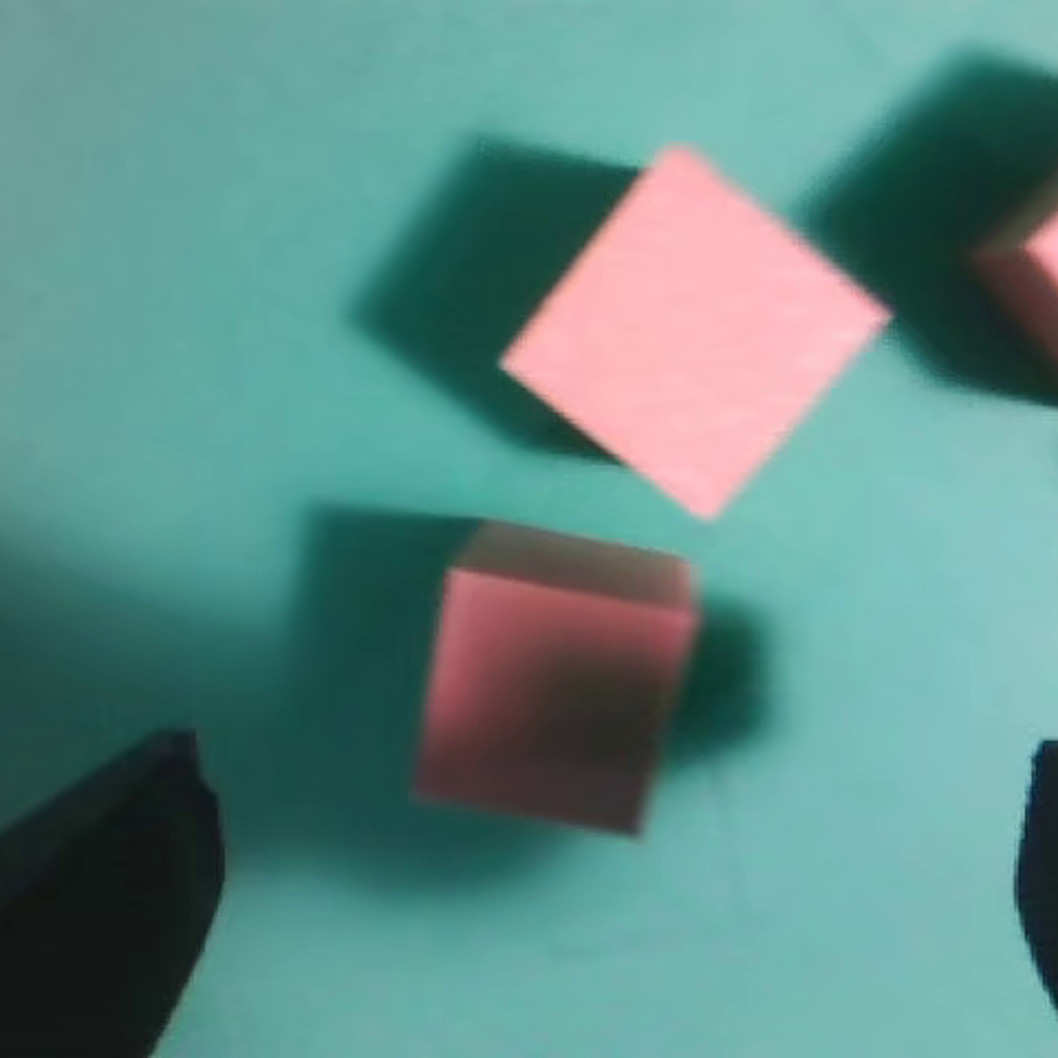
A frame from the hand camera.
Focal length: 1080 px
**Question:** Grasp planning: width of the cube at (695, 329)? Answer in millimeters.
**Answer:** 30 millimeters.

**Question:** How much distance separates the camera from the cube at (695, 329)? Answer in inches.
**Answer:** 4.7 inches.

